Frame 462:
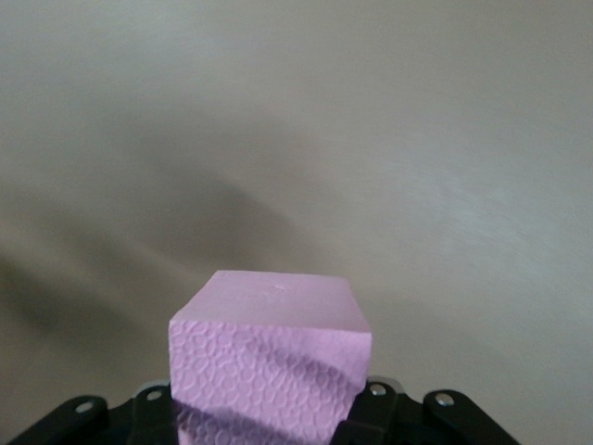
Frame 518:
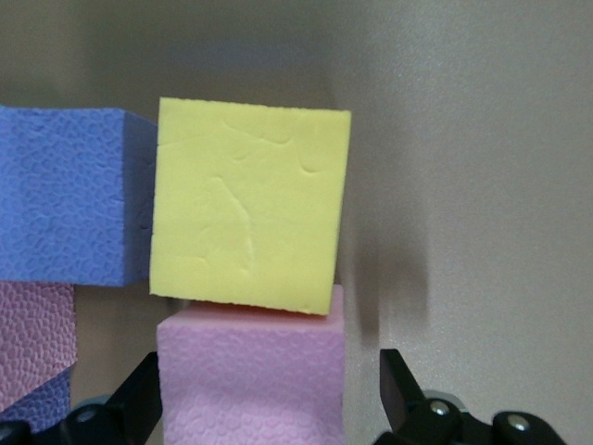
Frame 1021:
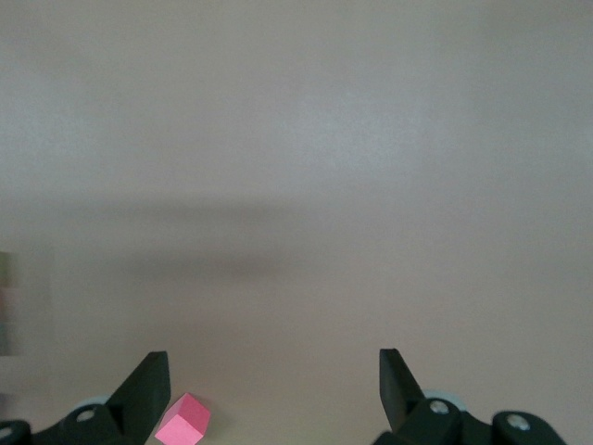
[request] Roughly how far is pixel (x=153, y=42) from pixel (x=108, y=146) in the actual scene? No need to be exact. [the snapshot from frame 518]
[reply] About 9 cm, straight-line.
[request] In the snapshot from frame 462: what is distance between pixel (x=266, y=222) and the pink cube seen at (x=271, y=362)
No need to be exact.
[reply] 19 cm or so.
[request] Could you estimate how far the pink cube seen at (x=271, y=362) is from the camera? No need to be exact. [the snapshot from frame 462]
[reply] It's about 11 cm away.
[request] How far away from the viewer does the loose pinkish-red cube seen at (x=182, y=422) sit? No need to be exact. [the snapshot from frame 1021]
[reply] Looks like 60 cm.
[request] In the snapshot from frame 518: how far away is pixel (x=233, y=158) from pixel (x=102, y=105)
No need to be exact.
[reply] They're about 11 cm apart.
